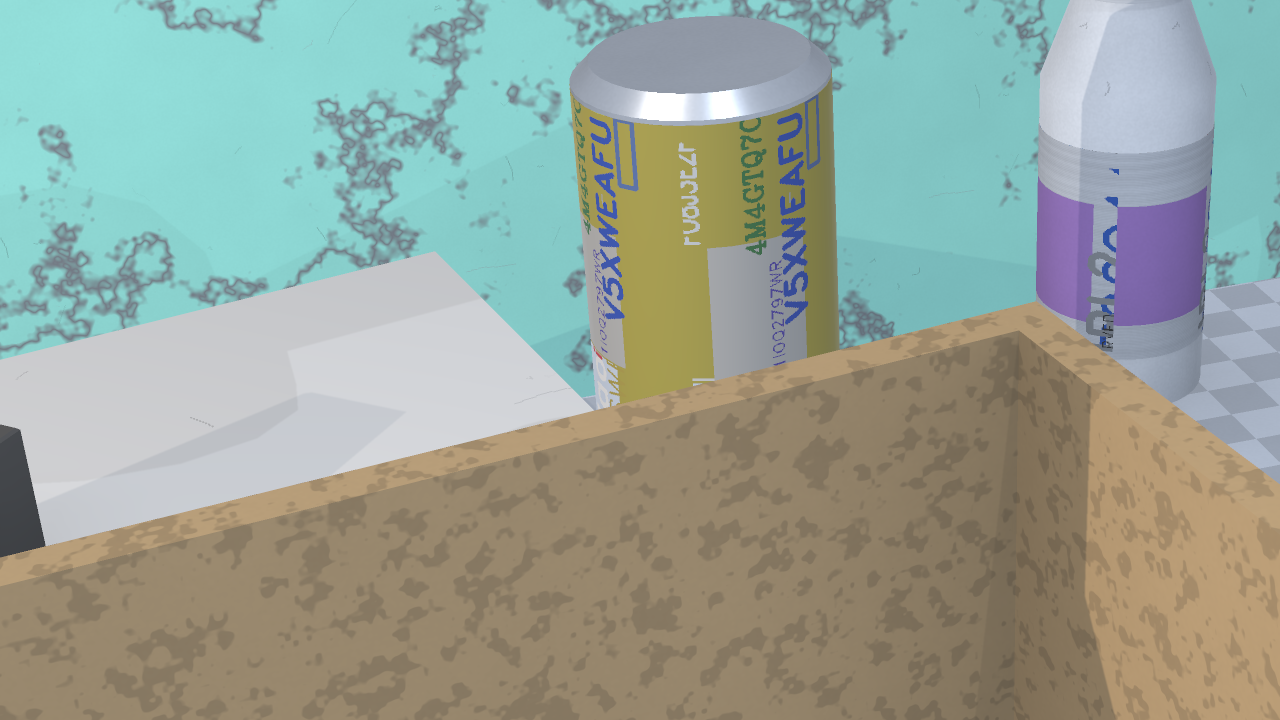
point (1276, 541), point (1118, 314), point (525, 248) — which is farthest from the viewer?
point (525, 248)

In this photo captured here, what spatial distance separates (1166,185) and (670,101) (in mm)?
175

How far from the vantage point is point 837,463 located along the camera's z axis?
0.26m

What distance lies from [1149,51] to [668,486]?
33.0 cm

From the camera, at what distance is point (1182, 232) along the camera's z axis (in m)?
0.57

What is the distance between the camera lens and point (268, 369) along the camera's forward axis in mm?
641

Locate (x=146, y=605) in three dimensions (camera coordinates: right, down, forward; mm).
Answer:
(-51, 25, 236)

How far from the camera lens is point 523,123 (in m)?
0.79

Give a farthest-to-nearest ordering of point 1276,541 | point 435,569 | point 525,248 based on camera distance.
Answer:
point 525,248 > point 435,569 > point 1276,541

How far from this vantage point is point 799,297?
0.46 m

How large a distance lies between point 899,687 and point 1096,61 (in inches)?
12.04

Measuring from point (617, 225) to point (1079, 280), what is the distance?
16.9 centimetres

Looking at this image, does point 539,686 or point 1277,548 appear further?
point 539,686

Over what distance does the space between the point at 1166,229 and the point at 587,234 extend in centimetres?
17.4

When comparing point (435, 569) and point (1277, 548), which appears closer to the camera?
point (1277, 548)

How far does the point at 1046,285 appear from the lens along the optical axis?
1.931 feet

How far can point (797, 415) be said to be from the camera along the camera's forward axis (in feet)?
0.84

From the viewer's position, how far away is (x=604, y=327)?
0.47 meters

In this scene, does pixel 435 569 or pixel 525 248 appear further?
pixel 525 248

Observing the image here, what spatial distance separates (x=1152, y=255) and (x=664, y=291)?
0.553 feet

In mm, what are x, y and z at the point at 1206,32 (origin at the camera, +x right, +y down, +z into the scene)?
(208, -120, 836)

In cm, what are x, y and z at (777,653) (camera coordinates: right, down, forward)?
(1.6, 3.5, 27.0)

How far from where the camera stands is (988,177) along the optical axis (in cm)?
84.1
